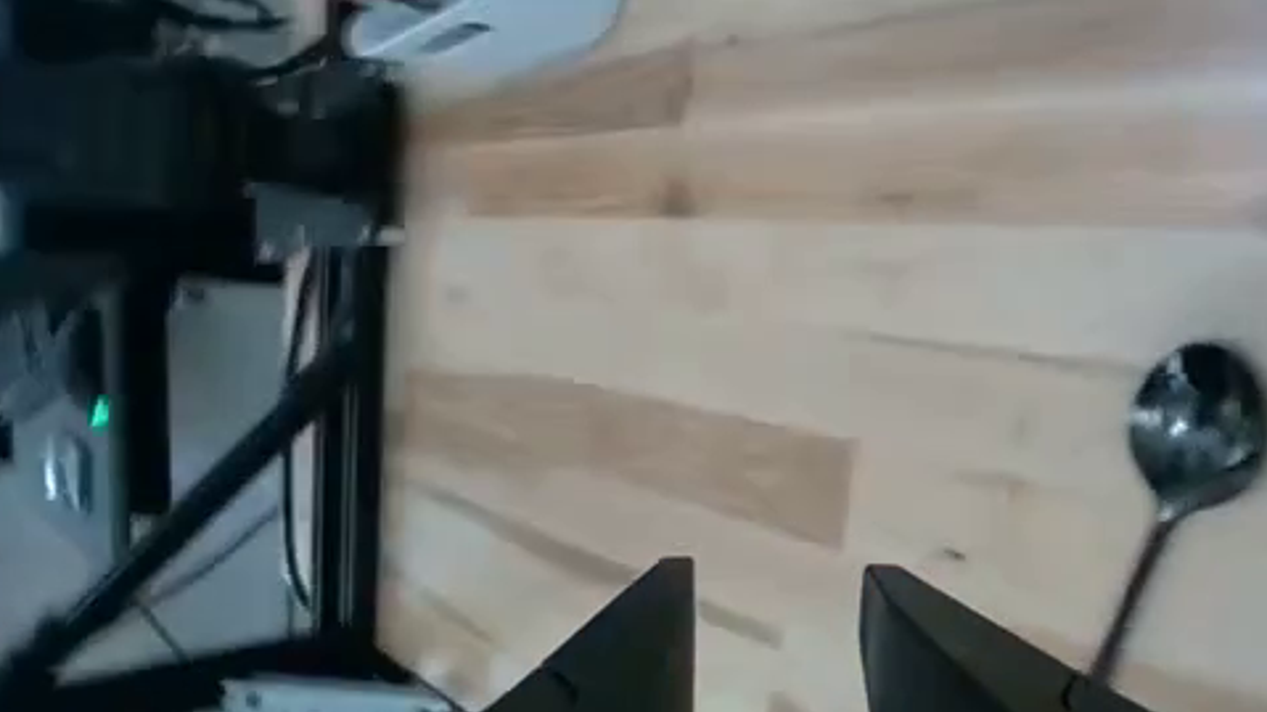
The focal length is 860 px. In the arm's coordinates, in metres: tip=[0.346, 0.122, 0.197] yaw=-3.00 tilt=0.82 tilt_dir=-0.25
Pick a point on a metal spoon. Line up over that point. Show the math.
Metal spoon: at (1196, 411)
Where the gripper would land: (1217, 478)
Error right in the image ≈ -0.004 m
Error up in the image ≈ 0.019 m
Image right, in the arm's axes = (cos(yaw), sin(yaw)) = (cos(-3.00), sin(-3.00)) = (-0.990, -0.141)
Image up, in the arm's axes = (-sin(yaw), cos(yaw)) = (0.141, -0.990)
Move = error right · image right + error up · image up = -0.004 · (-0.990, -0.141) + 0.019 · (0.141, -0.990) = (0.007, -0.018) m
Goal = tip + move = (0.346, 0.122) + (0.007, -0.018) = (0.353, 0.104) m
Distance to move = √(0.007² + (-0.018)²) = 0.019 m
Lined up before the move (within 0.02 m)? 0.019 < 0.02, so yes
